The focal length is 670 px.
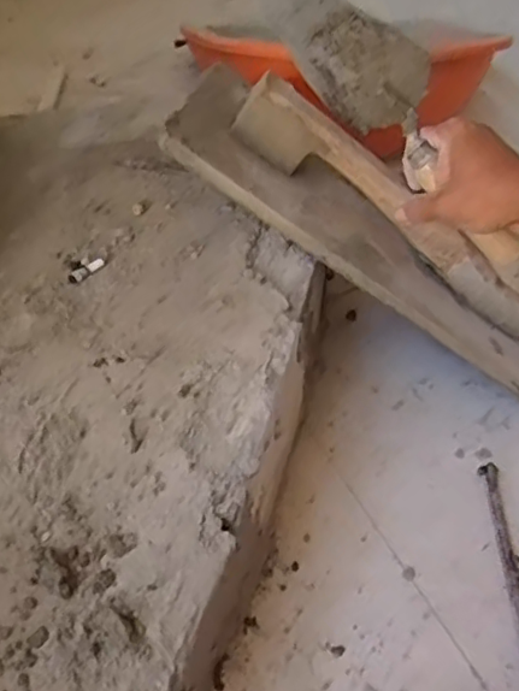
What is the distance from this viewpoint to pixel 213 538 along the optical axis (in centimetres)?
45.0

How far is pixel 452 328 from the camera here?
2.057 ft

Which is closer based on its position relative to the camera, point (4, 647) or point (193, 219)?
point (4, 647)

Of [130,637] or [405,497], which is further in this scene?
[405,497]

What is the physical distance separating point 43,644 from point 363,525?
0.309 m

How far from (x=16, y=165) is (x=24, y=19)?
1.903 ft

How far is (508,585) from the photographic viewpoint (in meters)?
0.579

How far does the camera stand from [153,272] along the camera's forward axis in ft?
1.930

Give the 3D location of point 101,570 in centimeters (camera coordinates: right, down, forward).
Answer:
(-10.3, 14.6, 43.3)

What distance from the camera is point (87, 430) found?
49.4 centimetres

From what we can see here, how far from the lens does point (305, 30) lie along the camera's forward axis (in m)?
0.546

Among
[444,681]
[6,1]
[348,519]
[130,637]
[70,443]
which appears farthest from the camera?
[6,1]

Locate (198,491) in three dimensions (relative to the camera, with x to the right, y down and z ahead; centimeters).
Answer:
(-4.3, 10.2, 46.5)

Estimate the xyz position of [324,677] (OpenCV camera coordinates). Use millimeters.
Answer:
(54, 273, 541)

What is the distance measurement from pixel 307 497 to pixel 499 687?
225 mm

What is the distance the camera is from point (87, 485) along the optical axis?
47.0 centimetres

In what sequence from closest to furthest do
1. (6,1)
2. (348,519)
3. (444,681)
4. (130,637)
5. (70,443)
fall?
(130,637) < (70,443) < (444,681) < (348,519) < (6,1)

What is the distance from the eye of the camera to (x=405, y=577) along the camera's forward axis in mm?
589

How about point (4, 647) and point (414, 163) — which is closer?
point (4, 647)

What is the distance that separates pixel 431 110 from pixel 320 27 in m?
0.476

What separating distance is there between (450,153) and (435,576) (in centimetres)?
36.5

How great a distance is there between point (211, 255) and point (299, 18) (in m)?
0.203

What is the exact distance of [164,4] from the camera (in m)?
1.149
